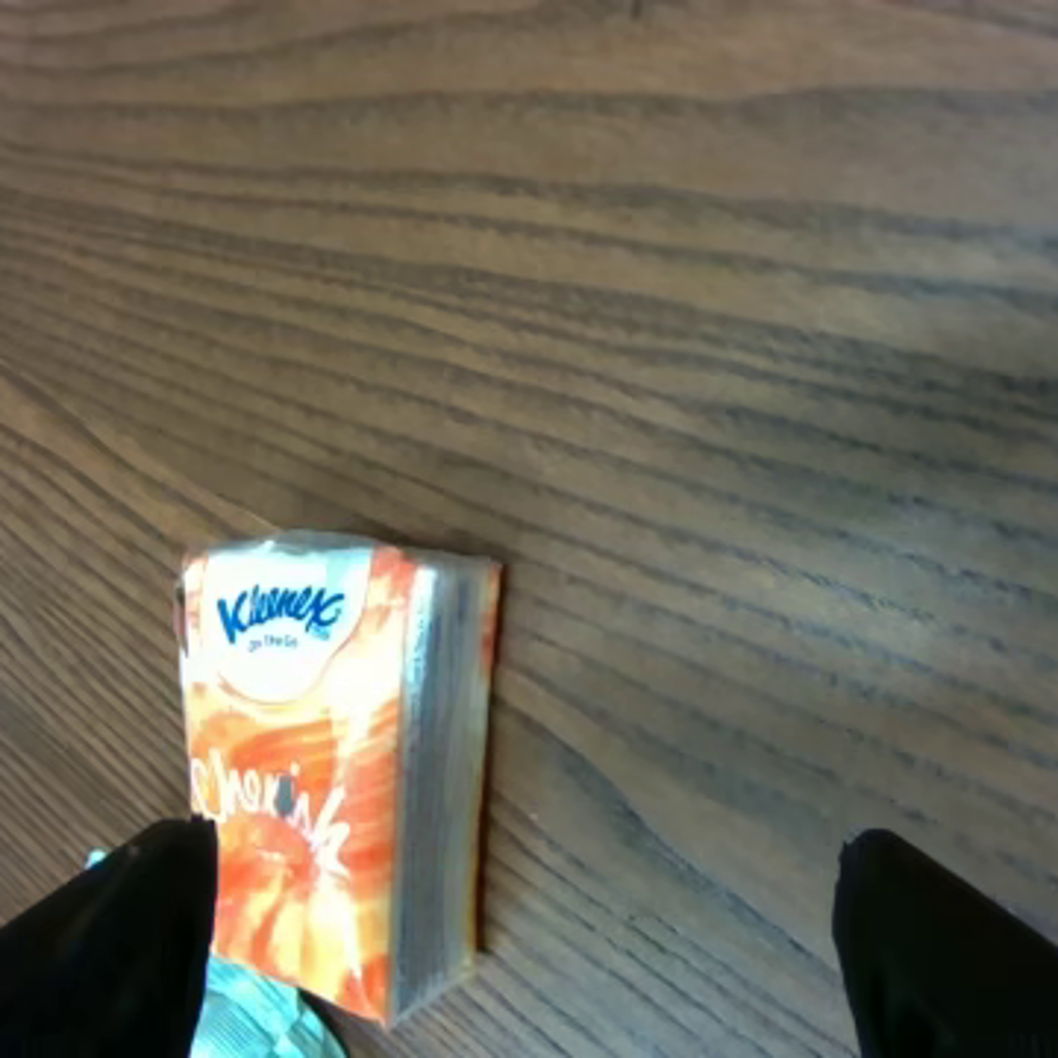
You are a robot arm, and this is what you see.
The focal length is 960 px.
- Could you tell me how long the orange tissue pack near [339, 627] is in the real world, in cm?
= 7.4
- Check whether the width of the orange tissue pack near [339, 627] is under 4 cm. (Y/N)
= N
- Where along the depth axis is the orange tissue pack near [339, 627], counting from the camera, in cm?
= 15.1
